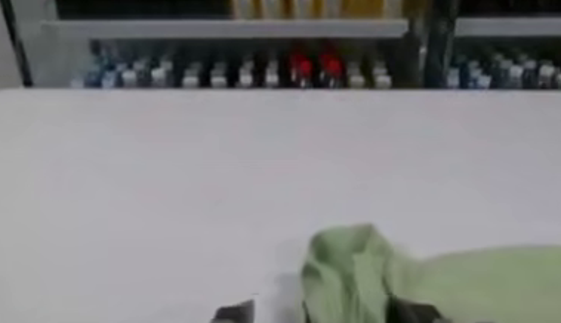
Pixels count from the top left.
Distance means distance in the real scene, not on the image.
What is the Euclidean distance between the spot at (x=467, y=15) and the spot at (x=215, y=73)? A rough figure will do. I get 26 inches.
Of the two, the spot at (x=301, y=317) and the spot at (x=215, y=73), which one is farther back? The spot at (x=215, y=73) sits farther back.
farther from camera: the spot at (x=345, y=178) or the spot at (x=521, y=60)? The spot at (x=521, y=60) is more distant.
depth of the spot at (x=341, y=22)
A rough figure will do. I'd estimate 47 inches.
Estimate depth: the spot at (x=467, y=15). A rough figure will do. Close to 47 inches.
